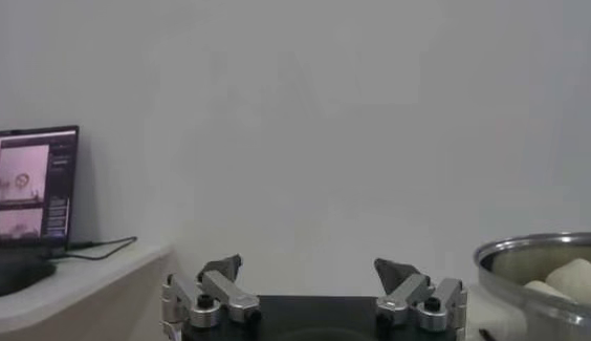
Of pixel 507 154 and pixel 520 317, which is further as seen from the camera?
pixel 507 154

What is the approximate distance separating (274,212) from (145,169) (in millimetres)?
271

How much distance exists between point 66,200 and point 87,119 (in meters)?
0.17

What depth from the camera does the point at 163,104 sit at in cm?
67.5

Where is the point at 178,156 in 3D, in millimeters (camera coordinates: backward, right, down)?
(-673, -228, -26)

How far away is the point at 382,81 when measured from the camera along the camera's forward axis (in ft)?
2.07

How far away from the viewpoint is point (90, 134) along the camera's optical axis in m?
0.69

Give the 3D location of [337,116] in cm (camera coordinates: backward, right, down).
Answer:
(-64.0, 7.8, -9.8)

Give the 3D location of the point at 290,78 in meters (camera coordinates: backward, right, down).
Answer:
(-0.647, -0.009, -0.171)

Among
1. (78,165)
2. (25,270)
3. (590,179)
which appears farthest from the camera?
(78,165)

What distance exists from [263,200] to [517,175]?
461 mm

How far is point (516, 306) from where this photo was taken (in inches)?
11.25

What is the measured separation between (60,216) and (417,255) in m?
0.67

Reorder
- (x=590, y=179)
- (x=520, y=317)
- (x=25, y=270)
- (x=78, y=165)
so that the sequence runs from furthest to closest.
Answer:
1. (x=78, y=165)
2. (x=590, y=179)
3. (x=25, y=270)
4. (x=520, y=317)

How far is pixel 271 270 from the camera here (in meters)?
0.66

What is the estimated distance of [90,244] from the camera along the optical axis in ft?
2.20

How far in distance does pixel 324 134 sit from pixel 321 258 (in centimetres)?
23.2

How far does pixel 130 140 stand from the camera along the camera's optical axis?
68.4cm

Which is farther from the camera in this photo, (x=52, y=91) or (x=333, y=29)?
(x=52, y=91)

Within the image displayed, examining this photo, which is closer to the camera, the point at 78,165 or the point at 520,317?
the point at 520,317

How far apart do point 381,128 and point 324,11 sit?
240 mm

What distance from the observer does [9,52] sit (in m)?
0.71

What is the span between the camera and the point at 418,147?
2.052 feet
